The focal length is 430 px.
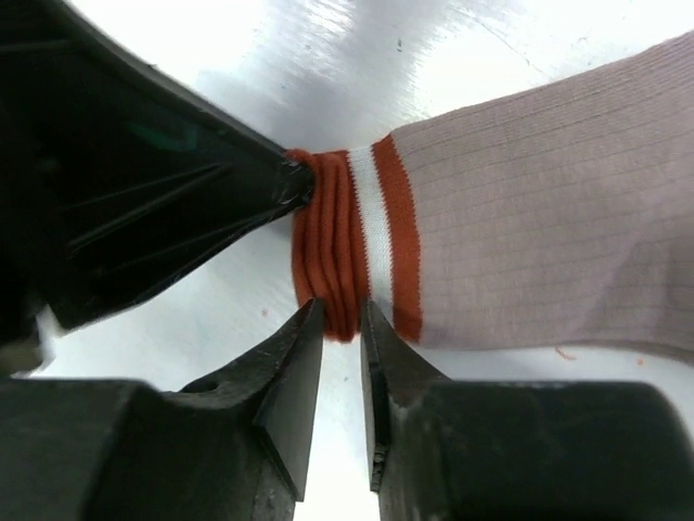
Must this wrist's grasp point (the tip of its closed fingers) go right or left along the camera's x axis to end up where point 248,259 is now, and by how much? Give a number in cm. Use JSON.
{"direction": "left", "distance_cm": 4.0}

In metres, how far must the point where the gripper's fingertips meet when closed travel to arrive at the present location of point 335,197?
0.040

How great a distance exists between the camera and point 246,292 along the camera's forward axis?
184 millimetres

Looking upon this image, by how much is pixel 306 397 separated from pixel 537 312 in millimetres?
81

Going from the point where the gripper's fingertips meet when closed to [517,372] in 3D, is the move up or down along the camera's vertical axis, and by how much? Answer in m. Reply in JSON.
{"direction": "down", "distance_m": 0.021}

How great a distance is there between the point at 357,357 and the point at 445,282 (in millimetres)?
49

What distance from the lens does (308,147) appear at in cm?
16.2

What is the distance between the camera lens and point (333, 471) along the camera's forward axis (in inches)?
7.16

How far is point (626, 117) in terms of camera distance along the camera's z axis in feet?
0.399

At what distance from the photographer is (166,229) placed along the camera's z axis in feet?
0.381

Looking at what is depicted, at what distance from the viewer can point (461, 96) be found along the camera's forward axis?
0.454 feet

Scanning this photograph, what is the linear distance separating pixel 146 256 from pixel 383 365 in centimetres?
7.1

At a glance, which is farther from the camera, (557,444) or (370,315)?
(370,315)

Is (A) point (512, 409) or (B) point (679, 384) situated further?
(B) point (679, 384)

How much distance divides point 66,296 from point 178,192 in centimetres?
3.6

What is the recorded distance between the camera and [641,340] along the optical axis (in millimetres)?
129

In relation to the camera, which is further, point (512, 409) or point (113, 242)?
point (113, 242)

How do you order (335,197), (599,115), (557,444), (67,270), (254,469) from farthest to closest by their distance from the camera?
(335,197)
(599,115)
(67,270)
(254,469)
(557,444)

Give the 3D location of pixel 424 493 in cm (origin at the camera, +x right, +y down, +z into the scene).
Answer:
(0.5, 1.7, 3.0)

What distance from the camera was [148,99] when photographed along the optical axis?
96 millimetres

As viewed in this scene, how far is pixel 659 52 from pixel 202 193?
0.133m

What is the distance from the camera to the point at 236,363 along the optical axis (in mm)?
90

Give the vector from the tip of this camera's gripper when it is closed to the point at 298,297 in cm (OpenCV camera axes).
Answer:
(-1.6, -0.4, 0.9)

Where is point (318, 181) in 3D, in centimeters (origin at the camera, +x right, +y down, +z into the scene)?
(-1.3, -2.7, 15.1)

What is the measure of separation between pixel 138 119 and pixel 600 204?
12.8 cm

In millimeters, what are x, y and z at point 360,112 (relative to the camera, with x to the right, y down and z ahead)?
(2, -52, 152)

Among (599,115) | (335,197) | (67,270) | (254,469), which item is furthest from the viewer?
(335,197)
